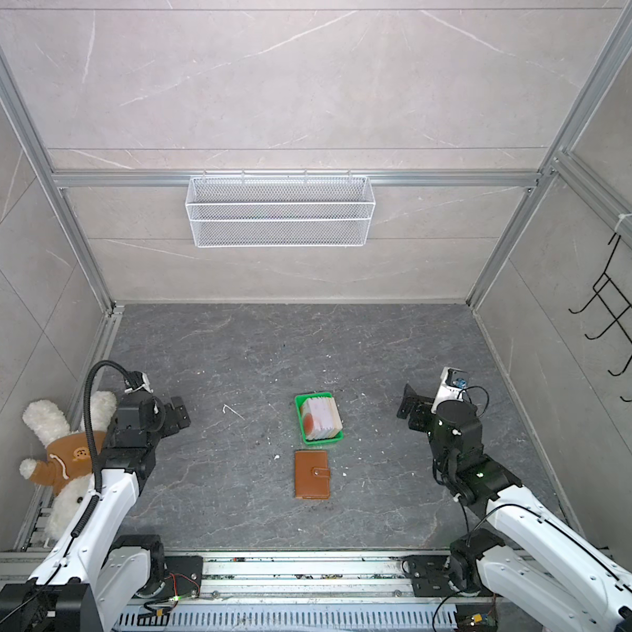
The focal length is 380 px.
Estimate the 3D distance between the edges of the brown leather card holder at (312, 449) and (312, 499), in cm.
11.0
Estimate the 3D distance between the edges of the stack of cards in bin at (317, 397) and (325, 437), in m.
0.096
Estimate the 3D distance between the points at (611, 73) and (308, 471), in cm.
102.5
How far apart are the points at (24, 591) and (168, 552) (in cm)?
43.2
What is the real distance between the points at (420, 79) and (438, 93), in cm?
5.7
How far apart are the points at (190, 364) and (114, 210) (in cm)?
45.9
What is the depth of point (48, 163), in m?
0.902
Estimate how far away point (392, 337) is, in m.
1.146
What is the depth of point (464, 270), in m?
1.183
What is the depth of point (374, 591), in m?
0.742
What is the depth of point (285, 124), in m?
0.850
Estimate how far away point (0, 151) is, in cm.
80.4
